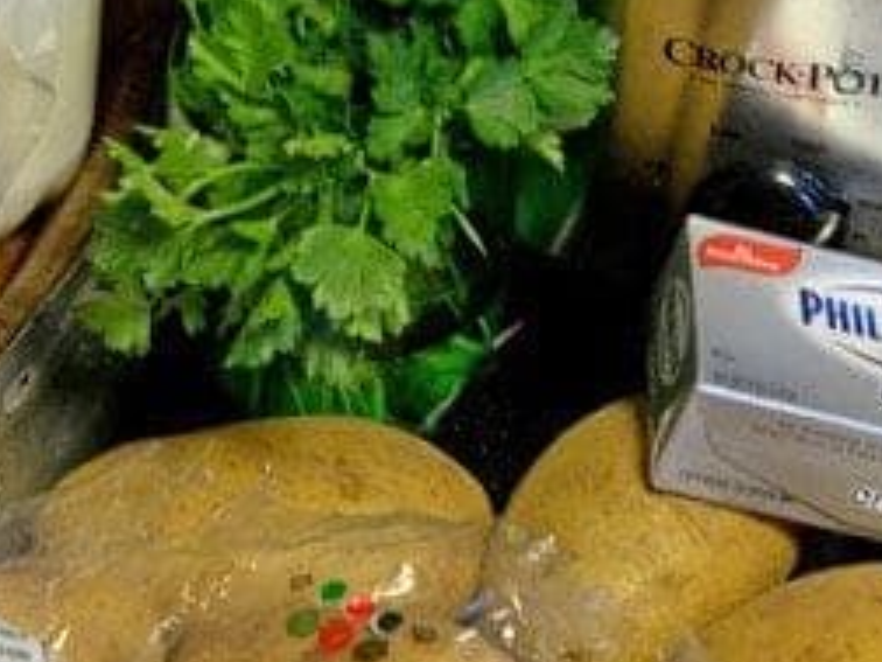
* **distance from camera to the point at (106, 548) (millimetres):** 1020
* **the potato at (246, 492)–the point at (575, 569) distance (millimetres):** 71
* **d(the point at (131, 562), the point at (831, 99)) (millimetres):** 183
